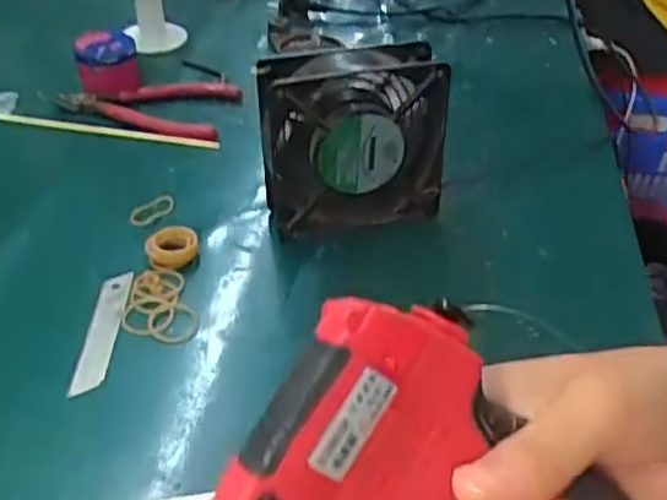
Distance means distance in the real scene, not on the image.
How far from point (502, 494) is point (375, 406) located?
0.143ft

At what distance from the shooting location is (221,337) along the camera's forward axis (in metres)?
0.46

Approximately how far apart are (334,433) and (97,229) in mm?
364

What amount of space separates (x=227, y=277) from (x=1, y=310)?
0.14 m

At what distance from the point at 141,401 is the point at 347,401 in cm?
23.4

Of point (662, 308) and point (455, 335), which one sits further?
point (662, 308)

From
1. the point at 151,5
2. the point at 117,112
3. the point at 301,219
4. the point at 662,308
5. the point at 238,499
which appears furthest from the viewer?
the point at 662,308

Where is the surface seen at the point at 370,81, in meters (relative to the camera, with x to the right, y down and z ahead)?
(0.024, -0.110, 0.499)

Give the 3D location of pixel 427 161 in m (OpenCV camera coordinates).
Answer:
(0.065, -0.062, 0.530)

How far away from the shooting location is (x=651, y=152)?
54.78 inches

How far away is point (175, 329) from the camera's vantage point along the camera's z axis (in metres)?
0.47

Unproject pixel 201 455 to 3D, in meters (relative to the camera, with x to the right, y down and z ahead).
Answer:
(-0.067, 0.105, 0.396)

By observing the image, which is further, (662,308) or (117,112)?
(662,308)

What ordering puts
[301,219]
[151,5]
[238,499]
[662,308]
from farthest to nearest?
[662,308] → [151,5] → [301,219] → [238,499]

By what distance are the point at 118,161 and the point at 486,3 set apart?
461 millimetres

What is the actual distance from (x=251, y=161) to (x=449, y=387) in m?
0.40

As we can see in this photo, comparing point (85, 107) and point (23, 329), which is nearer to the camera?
point (23, 329)

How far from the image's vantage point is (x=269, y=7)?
79.6cm

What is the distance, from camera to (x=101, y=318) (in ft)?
1.54

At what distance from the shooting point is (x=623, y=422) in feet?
0.78

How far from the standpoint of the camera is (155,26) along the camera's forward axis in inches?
30.98

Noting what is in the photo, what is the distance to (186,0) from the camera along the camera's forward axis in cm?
77.9

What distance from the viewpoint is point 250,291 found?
0.49 m
